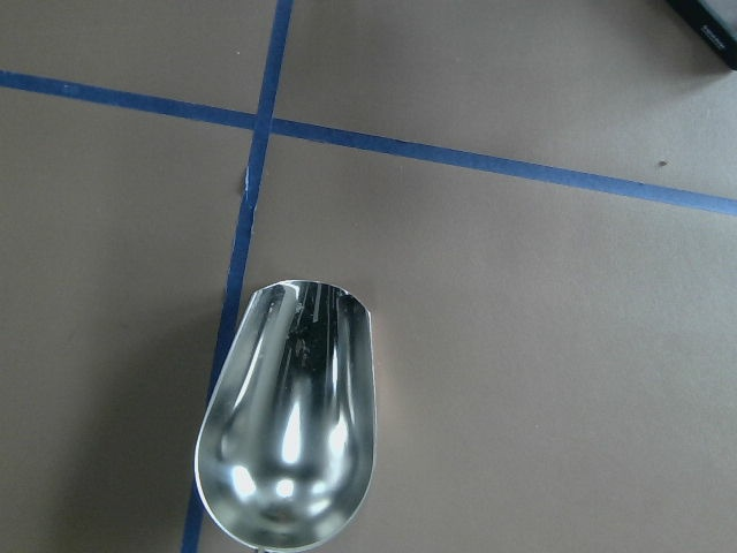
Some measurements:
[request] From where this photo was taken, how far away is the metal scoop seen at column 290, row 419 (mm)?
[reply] 305 mm
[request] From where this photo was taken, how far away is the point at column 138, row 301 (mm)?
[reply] 329 mm
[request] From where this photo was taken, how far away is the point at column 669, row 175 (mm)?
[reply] 350 mm
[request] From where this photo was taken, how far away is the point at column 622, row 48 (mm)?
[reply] 352 mm
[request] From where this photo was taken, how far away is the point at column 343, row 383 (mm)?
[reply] 311 mm
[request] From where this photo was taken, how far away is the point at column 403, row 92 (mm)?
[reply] 342 mm
